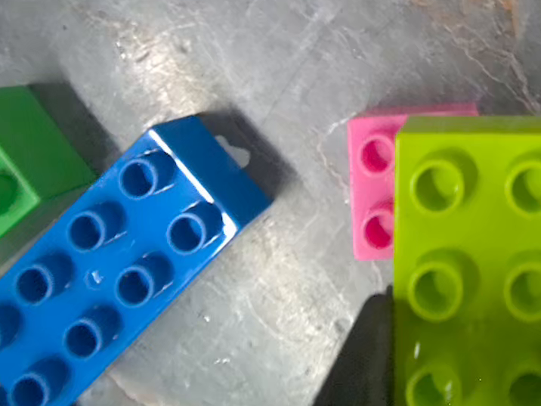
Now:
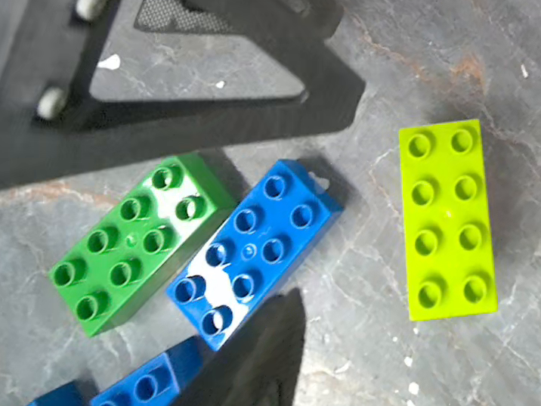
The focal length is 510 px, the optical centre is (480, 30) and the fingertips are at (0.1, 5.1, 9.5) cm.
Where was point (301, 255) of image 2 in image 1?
[189, 288]
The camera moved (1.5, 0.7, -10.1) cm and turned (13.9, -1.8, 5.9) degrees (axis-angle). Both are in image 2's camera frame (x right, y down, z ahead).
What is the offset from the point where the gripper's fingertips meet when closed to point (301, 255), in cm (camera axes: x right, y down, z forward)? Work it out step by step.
Same point in image 1: (189, 288)
Lens distortion: small
Corrected for the turn = (189, 288) rotated by (-13.9, 1.8, -5.9) degrees = (198, 497)
Disparity in y = 497 − 255 = 242 px
Pixels from centre = 497 − 30 = 467 px
Depth = (focal length × move down − pixels from centre × move ahead) ÷ disparity = (510 × 0.7 − 467 × (-10.1)) ÷ 242 = (357 − (-4716.7)) ÷ 242 = 5073.7 ÷ 242 = 21.0 cm
Right of the camera ≈ -7.4 cm
Down from the camera ≈ 8.7 cm
From the fingertips = (right, down, depth) − fingertips = (-7.4, 8.7, 21.0) − (0.1, 5.1, 9.5) = (-7.5, 3.6, 11.5) cm
Would the fingertips close on that exact spot? no
